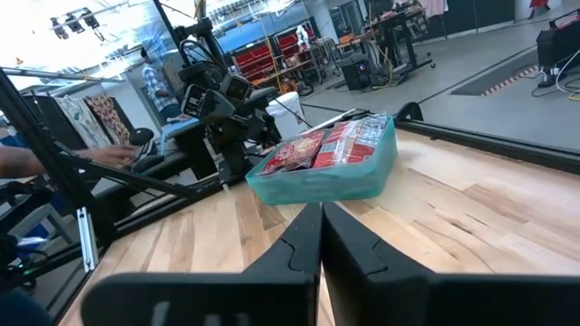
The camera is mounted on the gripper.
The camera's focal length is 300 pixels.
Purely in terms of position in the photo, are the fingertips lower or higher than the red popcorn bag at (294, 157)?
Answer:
lower
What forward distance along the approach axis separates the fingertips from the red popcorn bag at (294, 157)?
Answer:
410 millimeters
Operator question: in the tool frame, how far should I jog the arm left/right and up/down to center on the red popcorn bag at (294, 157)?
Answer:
left 10 millimeters, down 118 millimeters
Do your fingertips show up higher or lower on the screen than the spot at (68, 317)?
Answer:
higher
